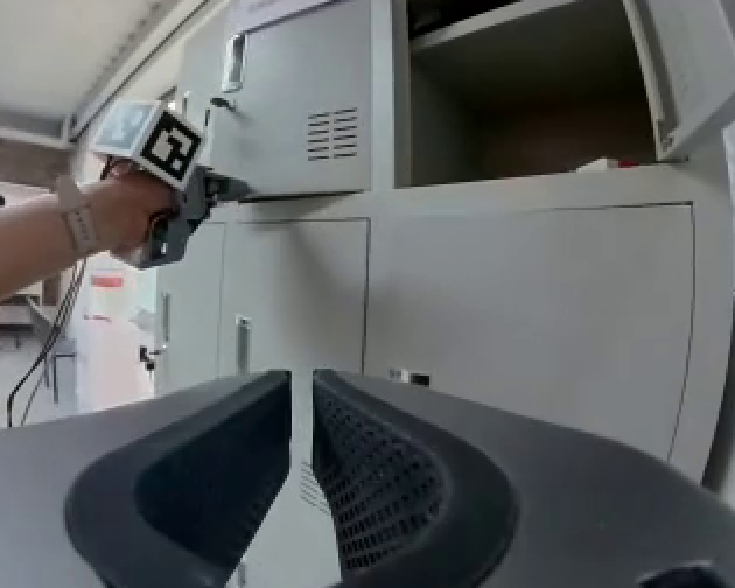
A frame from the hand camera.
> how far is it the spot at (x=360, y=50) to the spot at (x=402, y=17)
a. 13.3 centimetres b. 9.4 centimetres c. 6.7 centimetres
c
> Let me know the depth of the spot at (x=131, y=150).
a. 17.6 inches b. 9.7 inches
b
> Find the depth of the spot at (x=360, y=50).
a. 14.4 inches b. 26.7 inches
a
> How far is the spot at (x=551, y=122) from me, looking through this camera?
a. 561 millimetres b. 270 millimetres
a
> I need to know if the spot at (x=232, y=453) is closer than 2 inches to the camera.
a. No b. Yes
a
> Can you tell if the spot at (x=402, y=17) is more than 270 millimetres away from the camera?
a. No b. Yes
b
